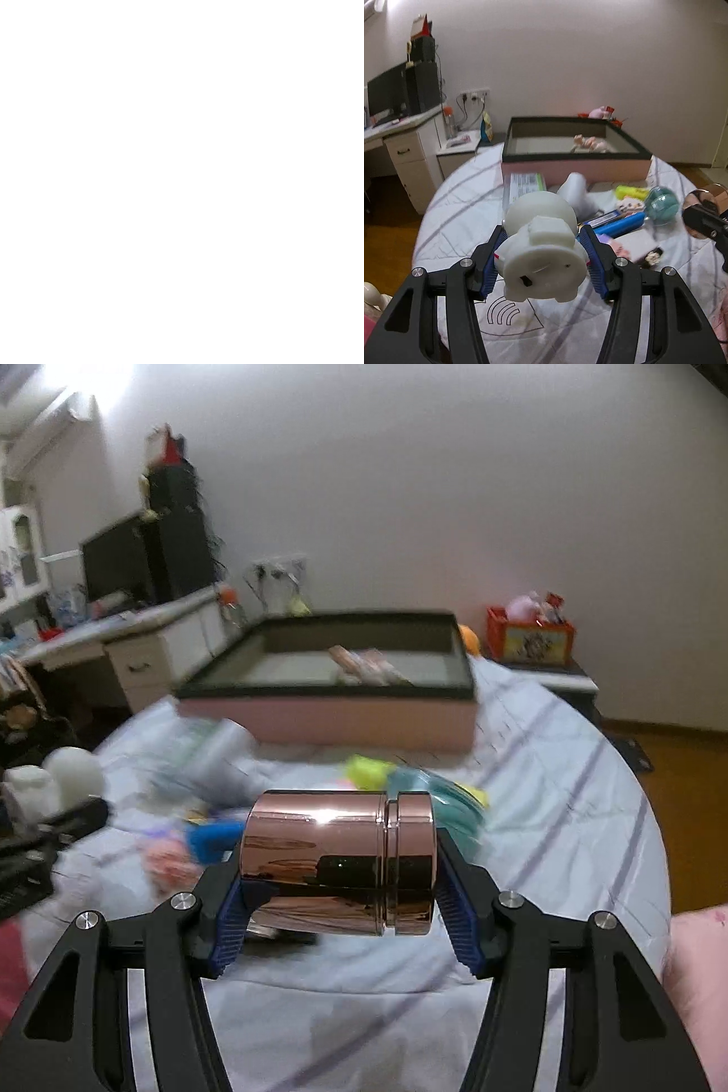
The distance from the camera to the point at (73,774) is 135 millimeters.
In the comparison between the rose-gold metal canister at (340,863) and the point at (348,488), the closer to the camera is the rose-gold metal canister at (340,863).
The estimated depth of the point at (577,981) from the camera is 51 millimeters.
